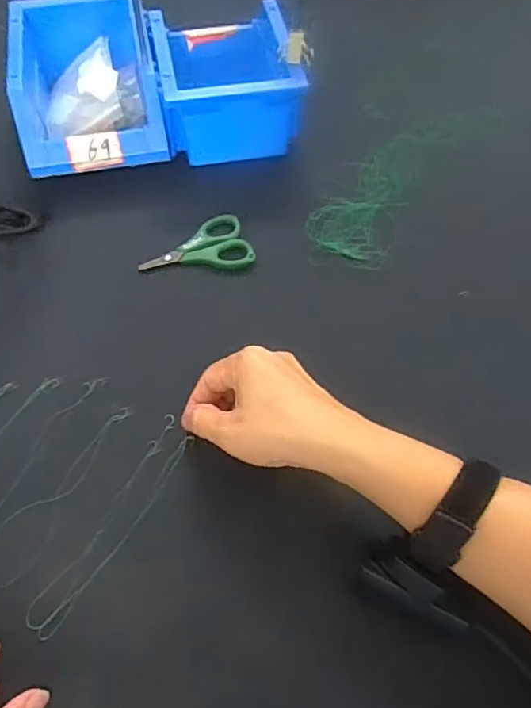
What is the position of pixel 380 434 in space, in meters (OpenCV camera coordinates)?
(0.064, 0.046, 0.295)

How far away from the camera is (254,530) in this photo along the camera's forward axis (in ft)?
1.22

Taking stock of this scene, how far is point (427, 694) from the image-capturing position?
31.1 cm

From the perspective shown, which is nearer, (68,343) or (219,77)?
(68,343)

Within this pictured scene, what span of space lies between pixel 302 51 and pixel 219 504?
39.6cm

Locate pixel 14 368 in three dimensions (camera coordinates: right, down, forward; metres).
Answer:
(-0.195, 0.012, 0.415)

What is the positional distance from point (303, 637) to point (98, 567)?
0.471ft

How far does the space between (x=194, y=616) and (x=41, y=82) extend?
0.52 meters

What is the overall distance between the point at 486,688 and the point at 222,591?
0.573ft

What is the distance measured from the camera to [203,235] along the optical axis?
489 mm

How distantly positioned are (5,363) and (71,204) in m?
0.18

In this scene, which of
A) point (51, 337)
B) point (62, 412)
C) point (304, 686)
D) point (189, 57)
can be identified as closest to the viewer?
point (304, 686)

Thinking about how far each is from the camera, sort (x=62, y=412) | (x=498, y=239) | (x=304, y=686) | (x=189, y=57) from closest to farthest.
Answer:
(x=304, y=686)
(x=62, y=412)
(x=189, y=57)
(x=498, y=239)

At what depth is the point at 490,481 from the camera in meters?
0.29

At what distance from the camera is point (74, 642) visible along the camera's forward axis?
0.32 meters

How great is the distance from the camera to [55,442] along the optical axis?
38.0 cm

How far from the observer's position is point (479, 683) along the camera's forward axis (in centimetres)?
30.3

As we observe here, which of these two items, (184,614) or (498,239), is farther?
(498,239)

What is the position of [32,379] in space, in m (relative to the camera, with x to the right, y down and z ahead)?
(-0.179, 0.021, 0.410)

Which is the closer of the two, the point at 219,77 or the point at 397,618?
the point at 397,618

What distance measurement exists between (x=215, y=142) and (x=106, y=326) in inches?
8.29

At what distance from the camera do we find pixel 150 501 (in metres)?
0.36

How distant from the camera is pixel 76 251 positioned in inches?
19.35
